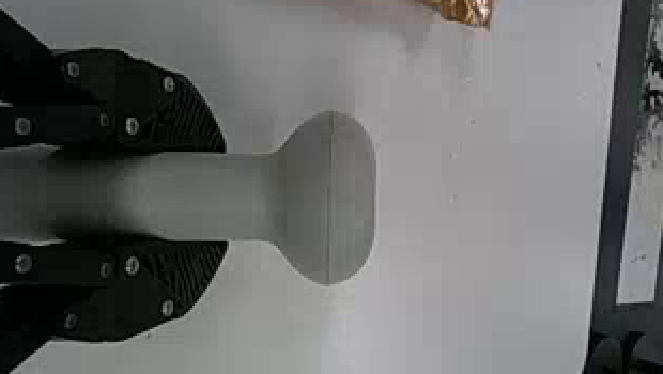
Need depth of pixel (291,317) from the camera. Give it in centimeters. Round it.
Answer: Depth: 27 cm.
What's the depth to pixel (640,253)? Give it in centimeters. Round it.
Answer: The camera is 209 cm from pixel (640,253).
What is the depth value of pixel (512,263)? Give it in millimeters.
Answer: I'd estimate 371 mm.
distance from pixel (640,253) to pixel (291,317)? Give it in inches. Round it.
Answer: That's roughly 93 in.
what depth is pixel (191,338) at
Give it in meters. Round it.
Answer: 0.24 m.
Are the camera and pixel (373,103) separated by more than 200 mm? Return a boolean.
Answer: true
